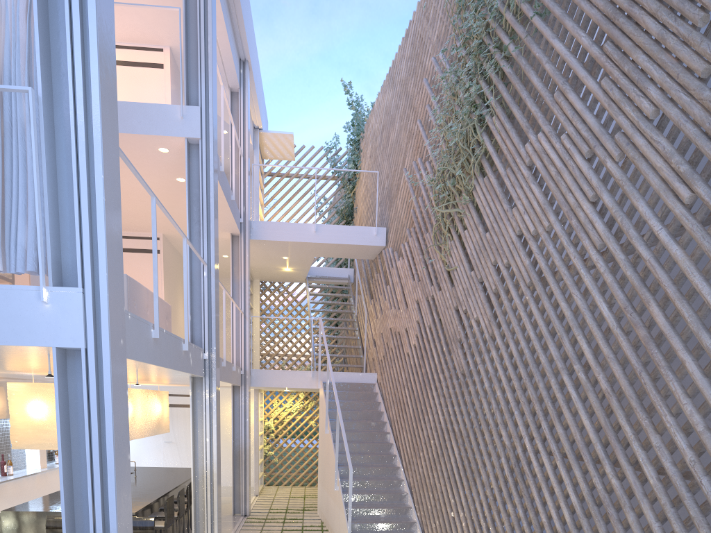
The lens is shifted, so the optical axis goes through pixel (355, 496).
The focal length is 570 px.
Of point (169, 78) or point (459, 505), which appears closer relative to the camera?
point (459, 505)

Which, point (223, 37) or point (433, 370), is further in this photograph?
point (223, 37)

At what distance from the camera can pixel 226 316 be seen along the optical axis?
701cm

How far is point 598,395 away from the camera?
2157 mm

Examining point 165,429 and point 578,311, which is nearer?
point 578,311

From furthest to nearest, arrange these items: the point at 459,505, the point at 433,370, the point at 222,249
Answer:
the point at 222,249
the point at 433,370
the point at 459,505

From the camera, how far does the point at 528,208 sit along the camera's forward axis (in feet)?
8.41

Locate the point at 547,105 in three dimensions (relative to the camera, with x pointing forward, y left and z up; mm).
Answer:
(2545, -855, 1739)

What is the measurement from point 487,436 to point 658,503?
1.49m

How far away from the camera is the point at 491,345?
117 inches

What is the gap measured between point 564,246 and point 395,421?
2648mm

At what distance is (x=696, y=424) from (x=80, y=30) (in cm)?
198

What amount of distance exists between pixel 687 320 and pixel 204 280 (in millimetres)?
2635

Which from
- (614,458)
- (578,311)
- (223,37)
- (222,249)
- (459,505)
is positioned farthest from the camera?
(222,249)

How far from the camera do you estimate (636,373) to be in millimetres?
1865

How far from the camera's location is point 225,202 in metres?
4.28

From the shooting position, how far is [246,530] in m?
4.87

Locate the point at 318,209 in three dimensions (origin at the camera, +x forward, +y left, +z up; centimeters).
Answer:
(703, 46, 353)

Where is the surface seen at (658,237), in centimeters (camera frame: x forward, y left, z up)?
(177, -94, 80)

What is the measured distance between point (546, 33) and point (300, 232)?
3188 mm

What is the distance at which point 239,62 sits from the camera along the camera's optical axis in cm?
486

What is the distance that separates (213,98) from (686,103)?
262cm

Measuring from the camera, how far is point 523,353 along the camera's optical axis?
277 centimetres
